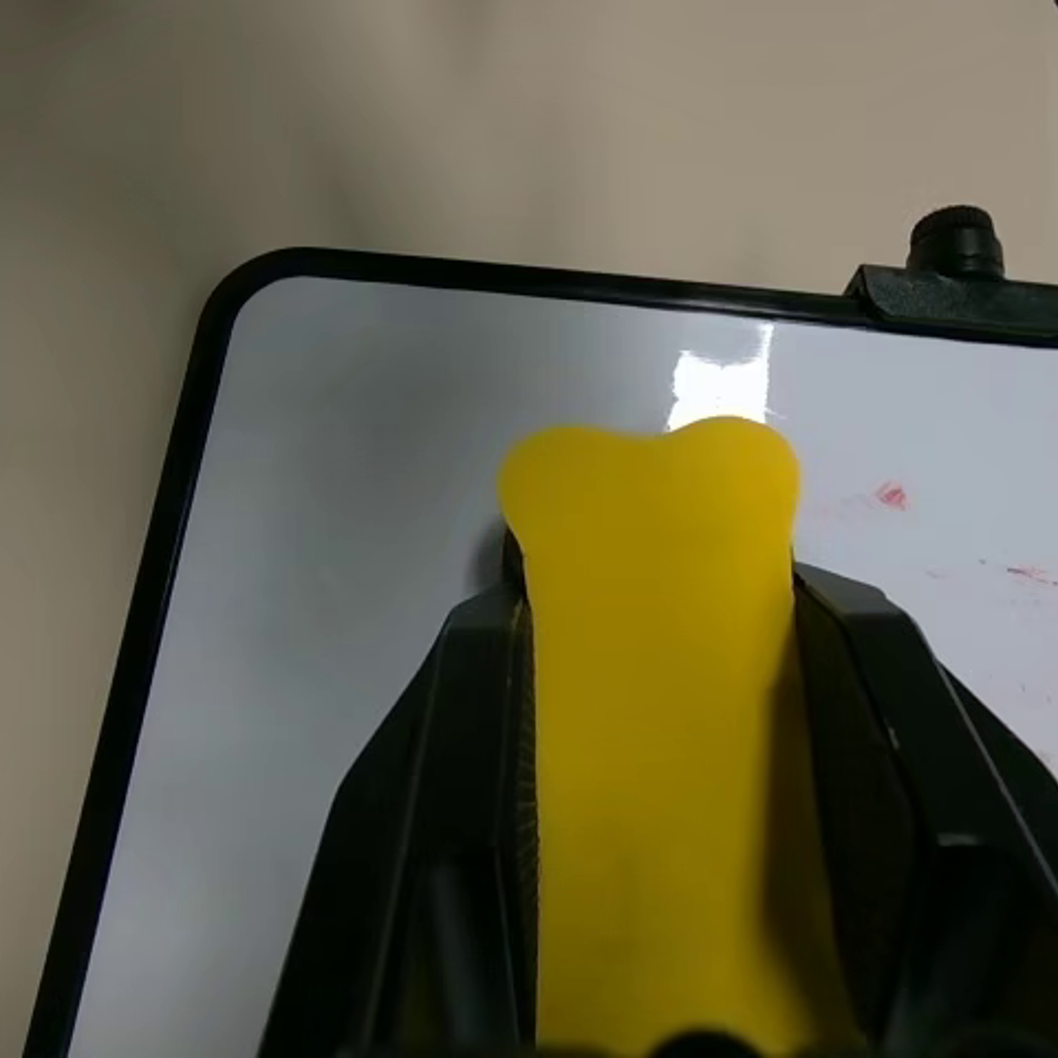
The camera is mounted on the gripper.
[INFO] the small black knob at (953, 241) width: 12 millimeters
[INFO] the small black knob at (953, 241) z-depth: 120 millimeters
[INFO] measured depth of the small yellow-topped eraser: 82 millimeters
